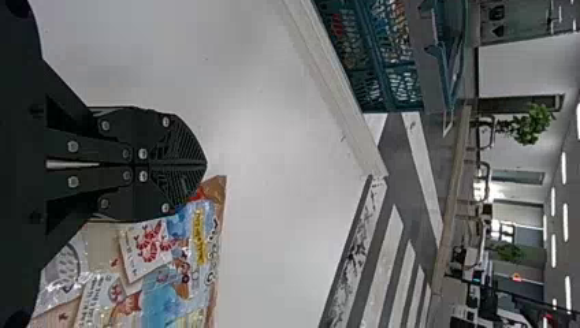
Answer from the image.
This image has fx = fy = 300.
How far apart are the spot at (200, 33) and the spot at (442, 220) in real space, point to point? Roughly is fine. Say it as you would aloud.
twenty-two feet

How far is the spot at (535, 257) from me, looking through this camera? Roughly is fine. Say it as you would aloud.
thirty-six feet

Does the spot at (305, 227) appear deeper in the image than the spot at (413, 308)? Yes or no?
no

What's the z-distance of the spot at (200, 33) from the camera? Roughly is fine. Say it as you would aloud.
one foot

